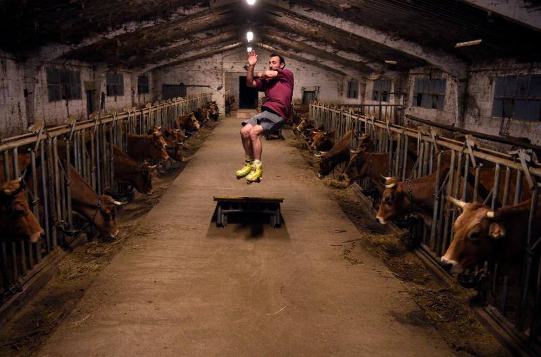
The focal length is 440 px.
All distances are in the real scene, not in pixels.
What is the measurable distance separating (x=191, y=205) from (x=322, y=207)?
2.54m

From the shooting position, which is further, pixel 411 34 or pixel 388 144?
pixel 411 34

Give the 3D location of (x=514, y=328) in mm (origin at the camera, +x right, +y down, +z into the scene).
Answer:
(2164, 1329, 3871)

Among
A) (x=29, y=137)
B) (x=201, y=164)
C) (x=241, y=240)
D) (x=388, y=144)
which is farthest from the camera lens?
(x=201, y=164)

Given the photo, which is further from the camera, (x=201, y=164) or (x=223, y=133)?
(x=223, y=133)

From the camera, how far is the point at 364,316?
4.41m

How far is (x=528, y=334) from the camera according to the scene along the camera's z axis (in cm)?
373

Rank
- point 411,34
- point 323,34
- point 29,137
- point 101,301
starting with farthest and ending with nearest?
point 323,34
point 411,34
point 29,137
point 101,301

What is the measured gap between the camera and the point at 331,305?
462cm

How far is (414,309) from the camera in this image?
4.60 meters

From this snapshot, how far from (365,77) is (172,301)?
24664 millimetres

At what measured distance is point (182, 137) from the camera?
14188 millimetres

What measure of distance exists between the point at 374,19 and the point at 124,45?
10.3 meters

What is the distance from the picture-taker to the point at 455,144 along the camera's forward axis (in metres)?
5.61

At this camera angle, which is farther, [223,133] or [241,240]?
[223,133]

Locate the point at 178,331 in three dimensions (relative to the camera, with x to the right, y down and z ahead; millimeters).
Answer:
(-842, 1405, 4020)

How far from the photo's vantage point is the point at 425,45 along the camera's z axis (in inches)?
608

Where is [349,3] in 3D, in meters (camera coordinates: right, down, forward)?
(2.47, -5.46, 13.69)

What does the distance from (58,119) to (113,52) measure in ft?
14.2

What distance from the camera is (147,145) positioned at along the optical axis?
32.4ft

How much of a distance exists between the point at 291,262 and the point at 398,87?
1817cm

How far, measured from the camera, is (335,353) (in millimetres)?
3727

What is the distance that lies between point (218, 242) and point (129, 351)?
9.51ft
